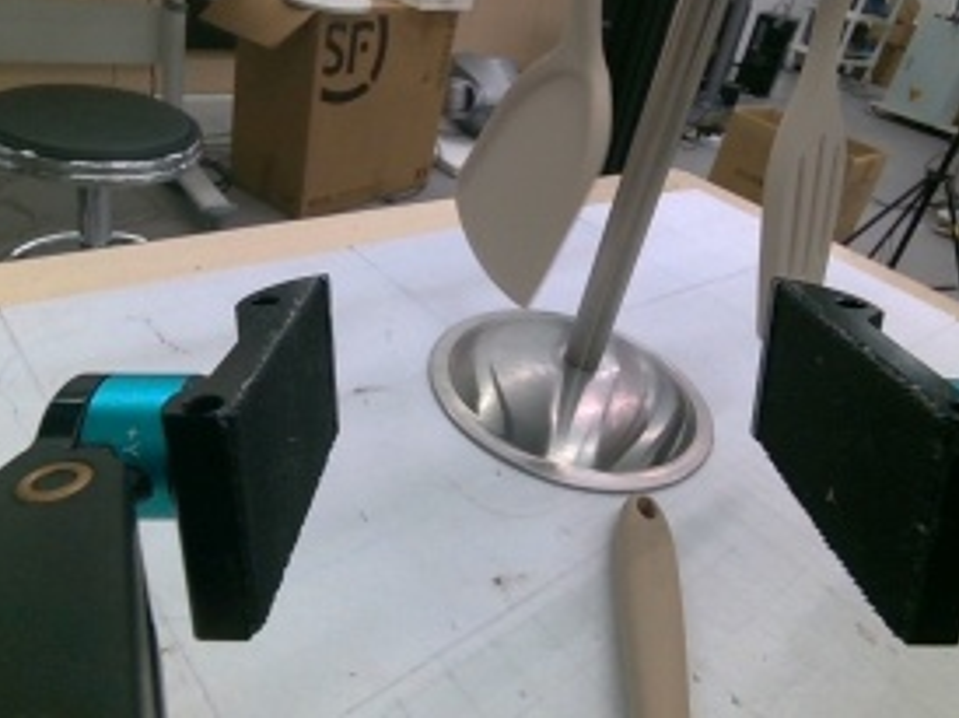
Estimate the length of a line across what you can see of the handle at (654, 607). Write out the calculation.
Real size ≈ 2.2 cm
Edge pixels: (619, 611), (681, 605)
Size in the image = sqrt((681 - 619)^2 + (611 - 605)^2) = 62 px
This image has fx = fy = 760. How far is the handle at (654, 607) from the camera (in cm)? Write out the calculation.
Depth = focal length * real size / size in the image = 760 * 2.2 / 62 = 27.0 cm
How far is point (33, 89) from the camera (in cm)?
118.3
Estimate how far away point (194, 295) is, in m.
0.40
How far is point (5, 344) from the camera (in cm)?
33.9
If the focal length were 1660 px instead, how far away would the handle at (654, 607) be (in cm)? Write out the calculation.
Depth = focal length * real size / size in the image = 1660 * 2.2 / 62 = 58.9 cm
